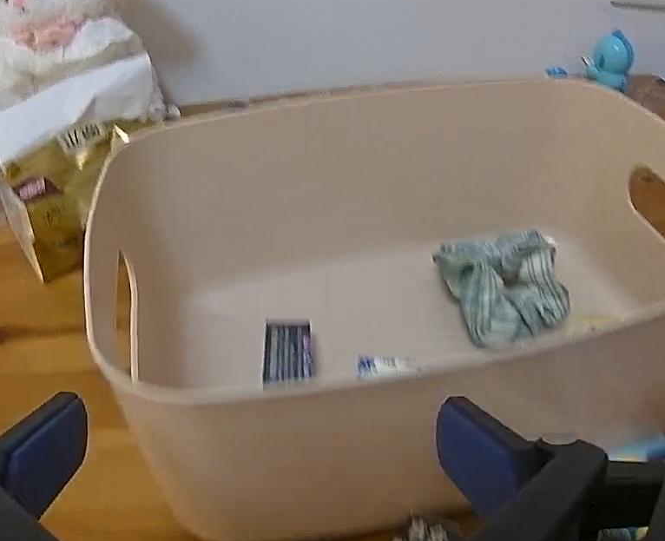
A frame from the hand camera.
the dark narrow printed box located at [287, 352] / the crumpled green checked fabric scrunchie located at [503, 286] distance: 12.4 cm
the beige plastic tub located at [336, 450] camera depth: 21.0 cm
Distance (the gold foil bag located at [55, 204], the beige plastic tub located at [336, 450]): 29.0 cm
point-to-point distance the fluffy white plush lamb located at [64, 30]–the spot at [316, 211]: 28.0 cm
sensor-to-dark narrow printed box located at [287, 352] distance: 33.1 cm
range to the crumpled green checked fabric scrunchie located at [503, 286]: 35.4 cm
